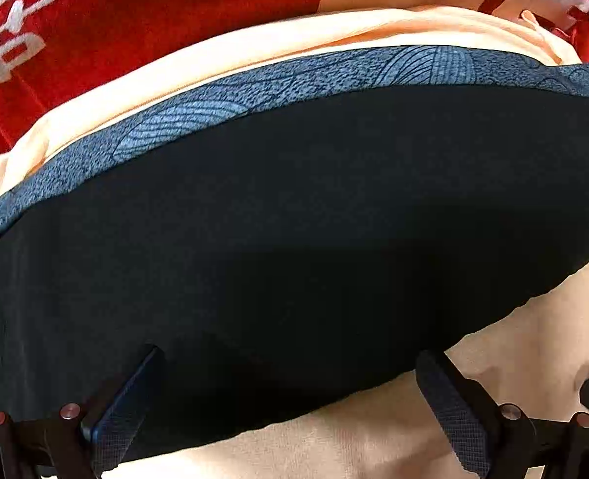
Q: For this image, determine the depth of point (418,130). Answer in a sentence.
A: Relative to the camera, point (418,130) sits at a depth of 143 millimetres.
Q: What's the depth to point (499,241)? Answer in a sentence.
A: The range from the camera to point (499,241) is 126 millimetres.
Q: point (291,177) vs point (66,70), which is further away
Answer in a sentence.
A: Out of point (291,177) and point (66,70), the one further from the camera is point (66,70).
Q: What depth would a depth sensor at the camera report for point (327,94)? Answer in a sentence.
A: The distance between the camera and point (327,94) comes out to 153 millimetres.
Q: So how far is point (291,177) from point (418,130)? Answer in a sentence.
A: Between point (291,177) and point (418,130), the distance is 73 millimetres.
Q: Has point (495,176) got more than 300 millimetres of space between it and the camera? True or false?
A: false
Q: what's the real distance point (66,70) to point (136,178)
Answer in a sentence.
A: The 3D distance between point (66,70) and point (136,178) comes to 147 millimetres.
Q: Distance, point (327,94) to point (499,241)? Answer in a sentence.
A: Between point (327,94) and point (499,241), the distance is 119 millimetres.
